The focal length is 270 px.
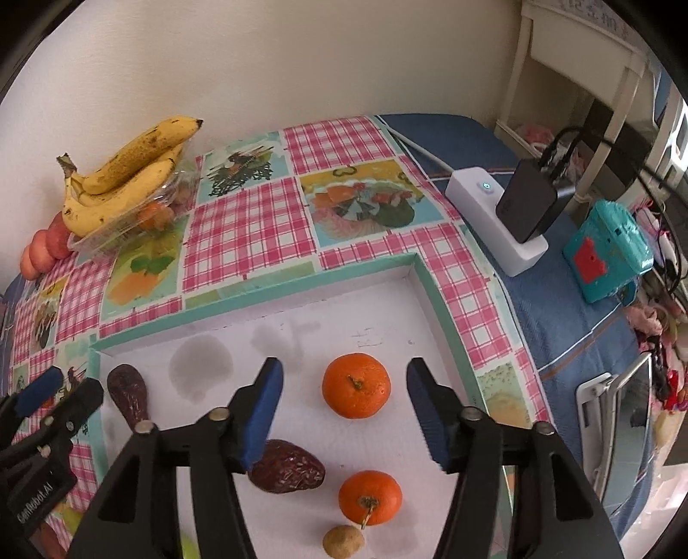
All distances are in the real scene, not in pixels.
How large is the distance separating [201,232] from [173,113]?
0.690 feet

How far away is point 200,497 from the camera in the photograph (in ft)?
0.135

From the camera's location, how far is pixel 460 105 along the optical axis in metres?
0.339

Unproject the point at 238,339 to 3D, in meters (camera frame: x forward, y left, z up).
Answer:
(0.183, 0.077, -0.032)

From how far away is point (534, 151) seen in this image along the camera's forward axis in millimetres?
290

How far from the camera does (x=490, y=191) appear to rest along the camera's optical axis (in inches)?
8.36

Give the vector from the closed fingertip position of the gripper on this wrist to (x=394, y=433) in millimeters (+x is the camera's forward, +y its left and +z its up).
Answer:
(22, -32, -52)

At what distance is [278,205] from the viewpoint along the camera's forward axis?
0.246 metres

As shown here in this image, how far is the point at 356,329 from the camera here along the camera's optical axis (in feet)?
0.601

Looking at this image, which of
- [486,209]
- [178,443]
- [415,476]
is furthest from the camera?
[486,209]

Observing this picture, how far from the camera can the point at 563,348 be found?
0.167 metres

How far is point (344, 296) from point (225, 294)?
0.096 metres

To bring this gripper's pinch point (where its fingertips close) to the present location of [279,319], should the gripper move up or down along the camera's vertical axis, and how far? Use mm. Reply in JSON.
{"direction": "up", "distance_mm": 19}

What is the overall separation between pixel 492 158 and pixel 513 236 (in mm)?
185

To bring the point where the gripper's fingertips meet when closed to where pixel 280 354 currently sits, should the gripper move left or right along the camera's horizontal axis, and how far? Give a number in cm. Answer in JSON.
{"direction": "left", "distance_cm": 4.4}

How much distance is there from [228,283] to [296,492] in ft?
0.545

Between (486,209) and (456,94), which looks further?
(456,94)

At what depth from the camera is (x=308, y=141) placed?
0.990 feet

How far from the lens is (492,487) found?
1.65 inches

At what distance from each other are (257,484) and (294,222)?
205 mm

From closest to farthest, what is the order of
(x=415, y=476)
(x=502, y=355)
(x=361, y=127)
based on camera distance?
(x=415, y=476) < (x=502, y=355) < (x=361, y=127)

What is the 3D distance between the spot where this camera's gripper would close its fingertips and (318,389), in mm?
48

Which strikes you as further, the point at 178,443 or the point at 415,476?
the point at 415,476

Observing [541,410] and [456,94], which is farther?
[456,94]

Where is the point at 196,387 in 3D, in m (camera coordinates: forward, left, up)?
(0.167, 0.109, -0.069)

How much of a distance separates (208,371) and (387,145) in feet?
1.027

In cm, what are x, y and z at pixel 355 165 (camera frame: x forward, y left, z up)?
(27.6, -1.5, 14.9)
